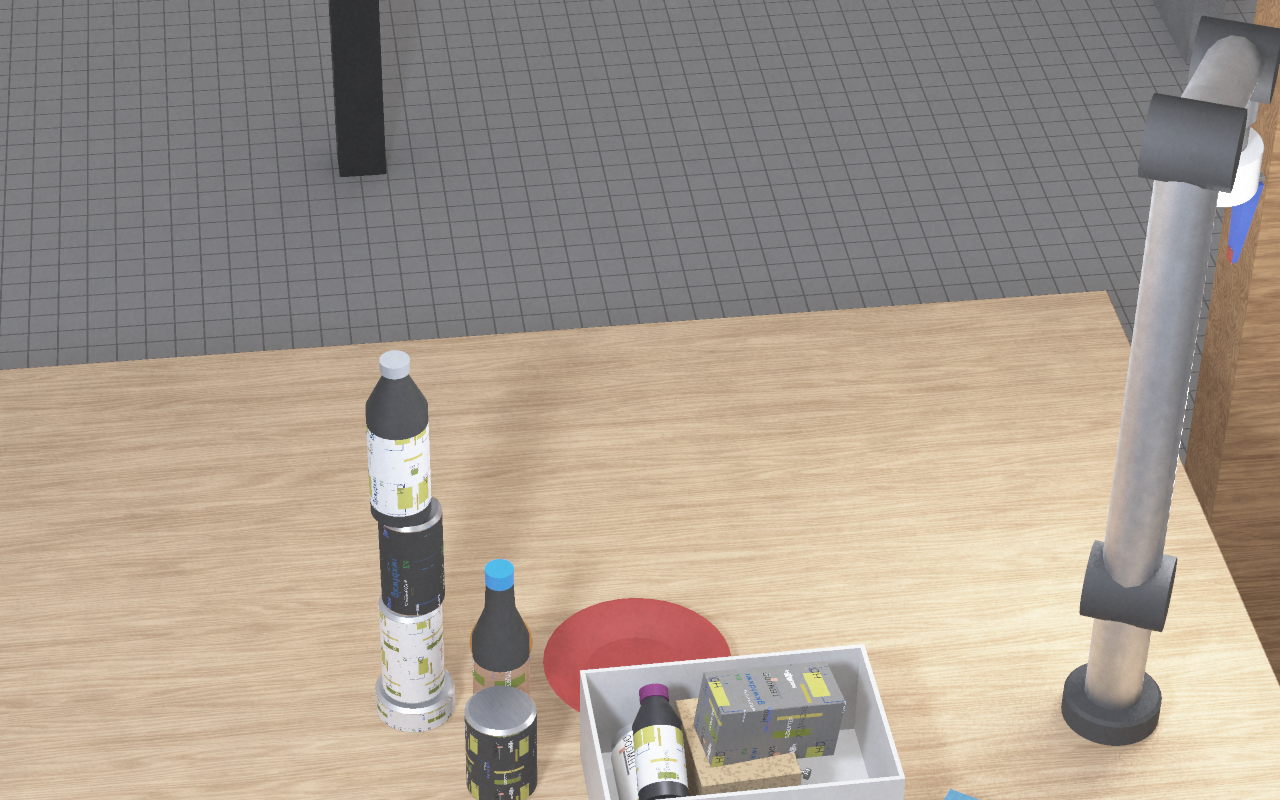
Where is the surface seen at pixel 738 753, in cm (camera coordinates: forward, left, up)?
(313.4, -9.9, -35.7)

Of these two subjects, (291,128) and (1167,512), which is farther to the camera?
(291,128)

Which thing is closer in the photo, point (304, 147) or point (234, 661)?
point (234, 661)

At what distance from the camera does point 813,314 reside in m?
3.910

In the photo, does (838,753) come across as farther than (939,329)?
No

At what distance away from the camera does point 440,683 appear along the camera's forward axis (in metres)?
3.292

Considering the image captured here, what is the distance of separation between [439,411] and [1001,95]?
2301mm

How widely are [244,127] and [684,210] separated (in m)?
0.837

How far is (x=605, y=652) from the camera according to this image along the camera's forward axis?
11.166ft

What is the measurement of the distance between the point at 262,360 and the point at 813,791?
1.067 meters

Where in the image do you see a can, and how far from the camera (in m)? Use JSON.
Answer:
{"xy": [501, 744], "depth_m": 3.160}

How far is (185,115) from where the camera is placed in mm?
5682

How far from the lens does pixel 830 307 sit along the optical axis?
17.188 feet

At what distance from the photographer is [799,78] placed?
19.066 ft

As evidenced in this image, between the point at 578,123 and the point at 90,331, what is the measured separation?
1033mm

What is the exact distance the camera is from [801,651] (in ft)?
10.623

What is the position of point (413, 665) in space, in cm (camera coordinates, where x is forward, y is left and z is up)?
(325.1, 23.7, -27.8)

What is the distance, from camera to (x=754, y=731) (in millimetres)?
3121
